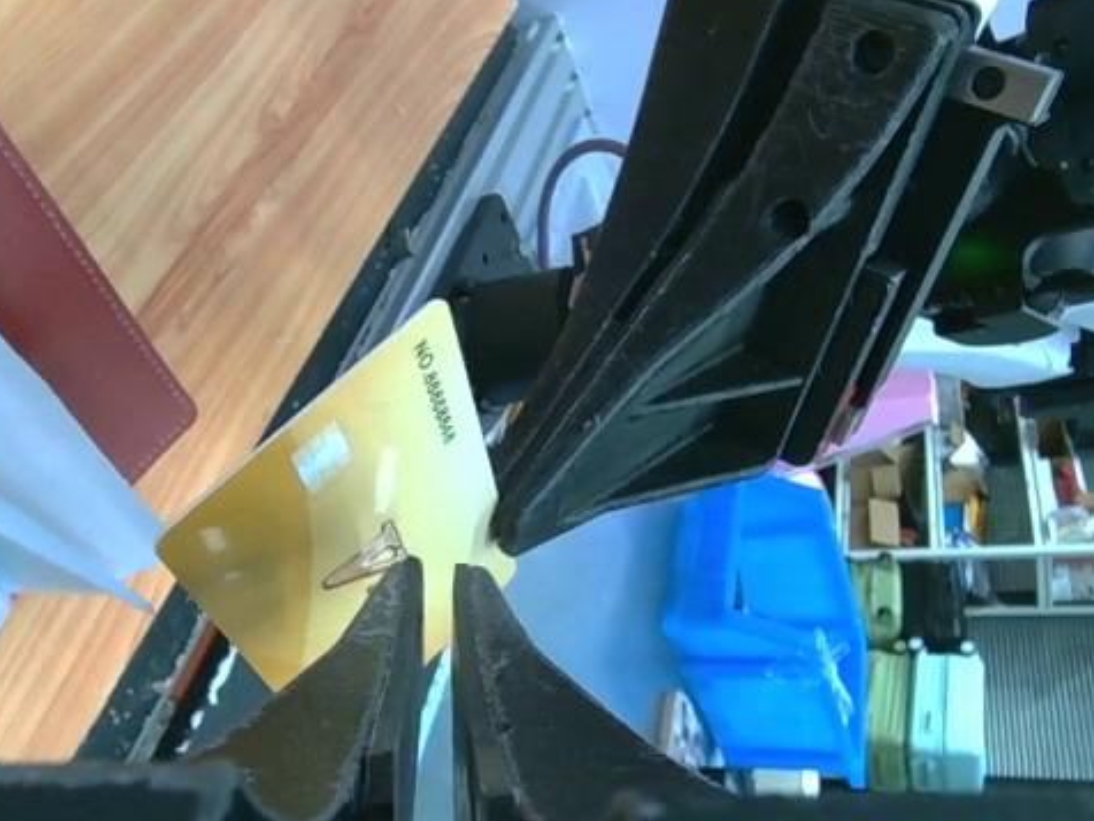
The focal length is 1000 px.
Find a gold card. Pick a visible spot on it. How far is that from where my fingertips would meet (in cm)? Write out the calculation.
Where the fingertips would meet: pixel (436, 579), depth ≈ 14.9 cm
Gold card: pixel (364, 488), depth ≈ 14.9 cm
Forward = object depth - fingertip depth = 14.9 - 14.9 = 0.0 cm
Right of the fingertips ≈ -1.1 cm
Down from the fingertips ≈ -1.4 cm
Straight-line distance = sqrt(forward^2 + right^2 + down^2) = sqrt(0.0^2 + (-1.1)^2 + (-1.4)^2) = 1.8 cm
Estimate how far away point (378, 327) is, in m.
0.452
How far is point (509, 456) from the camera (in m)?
0.191
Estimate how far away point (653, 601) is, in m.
0.751
